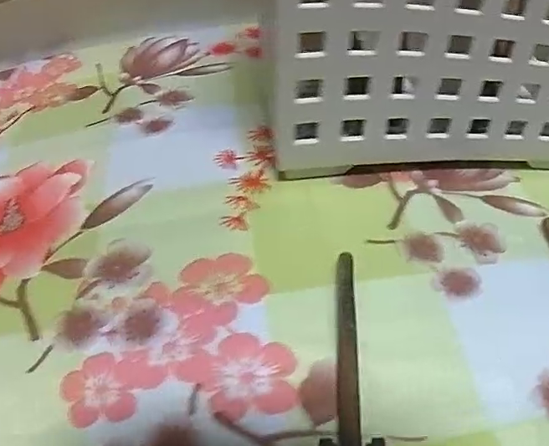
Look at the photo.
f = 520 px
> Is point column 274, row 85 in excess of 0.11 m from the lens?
Yep
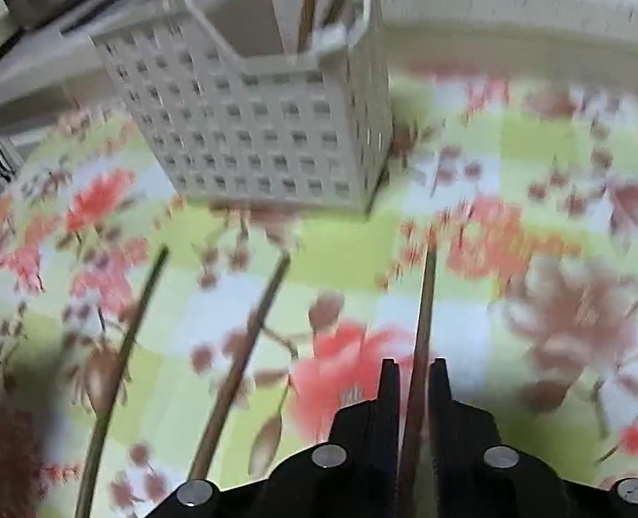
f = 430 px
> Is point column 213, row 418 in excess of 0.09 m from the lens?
Yep
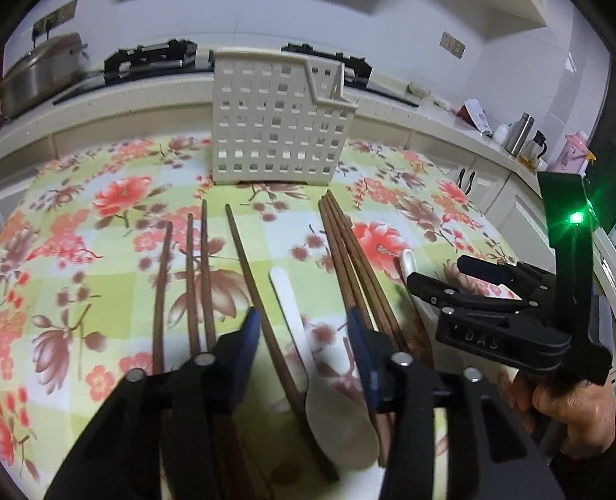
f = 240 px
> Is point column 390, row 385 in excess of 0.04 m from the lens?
Yep
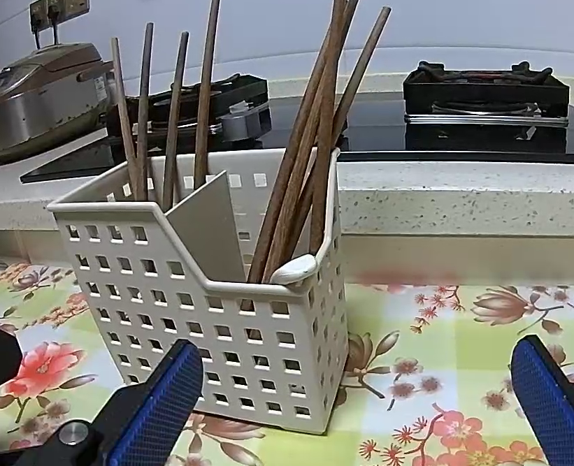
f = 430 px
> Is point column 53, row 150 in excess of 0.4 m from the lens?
Yep
